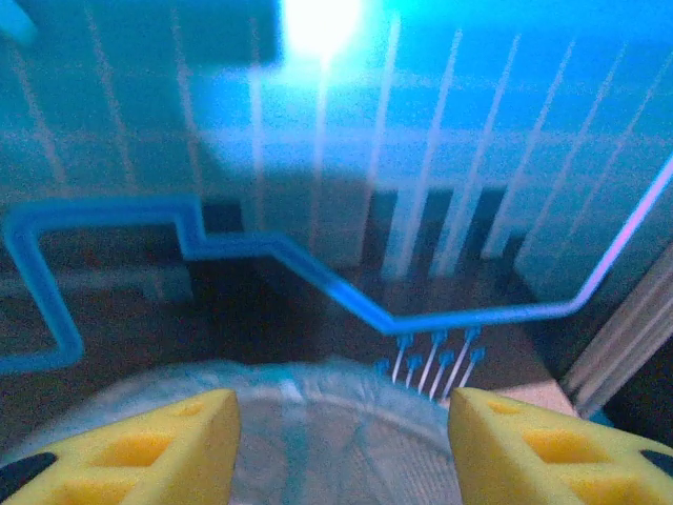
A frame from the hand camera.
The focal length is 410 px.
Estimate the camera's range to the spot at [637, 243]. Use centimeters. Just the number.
37.9

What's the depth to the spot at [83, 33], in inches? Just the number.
7.6

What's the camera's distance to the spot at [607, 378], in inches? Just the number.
19.0

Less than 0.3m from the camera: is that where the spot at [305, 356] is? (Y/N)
N.

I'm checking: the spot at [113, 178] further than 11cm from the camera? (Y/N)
Y.

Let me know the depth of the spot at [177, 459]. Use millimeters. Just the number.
62

